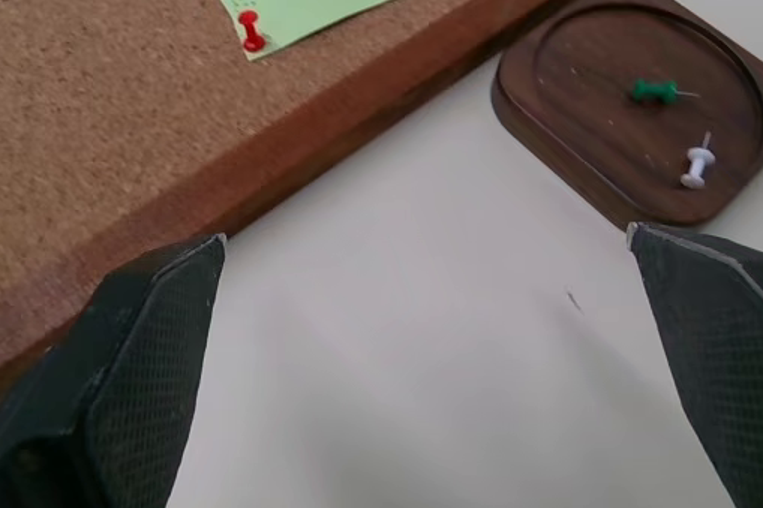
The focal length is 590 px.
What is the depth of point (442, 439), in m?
0.154
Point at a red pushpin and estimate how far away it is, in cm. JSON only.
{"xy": [252, 30], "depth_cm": 19.9}
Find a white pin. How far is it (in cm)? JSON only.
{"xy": [696, 167], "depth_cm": 19.0}
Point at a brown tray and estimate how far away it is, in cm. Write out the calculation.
Pixel: (607, 141)
Endpoints: (548, 18), (741, 190)
Apparent size = sqrt((741 - 548)^2 + (190 - 18)^2) = 259 px
Actual size ≈ 8.9 cm
Distance = focal length * actual size / apparent size = 590 * 8.9 / 259 = 20.3 cm
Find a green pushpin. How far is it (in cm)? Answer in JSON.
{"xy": [651, 93], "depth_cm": 20.4}
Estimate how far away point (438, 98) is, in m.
0.213
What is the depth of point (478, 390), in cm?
16.1
